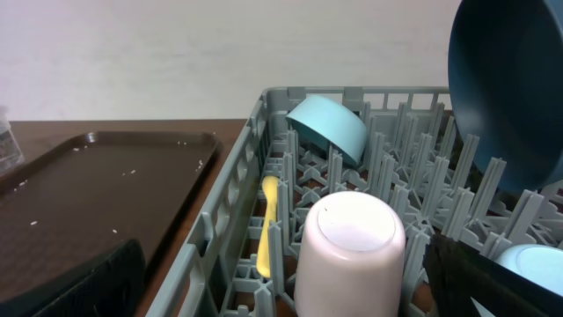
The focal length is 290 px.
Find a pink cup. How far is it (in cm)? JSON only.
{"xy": [348, 280], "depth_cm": 15.8}
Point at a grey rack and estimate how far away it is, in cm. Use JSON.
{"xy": [413, 172], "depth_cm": 37.2}
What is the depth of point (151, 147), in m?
0.526
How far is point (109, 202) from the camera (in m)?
0.389
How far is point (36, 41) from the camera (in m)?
0.582
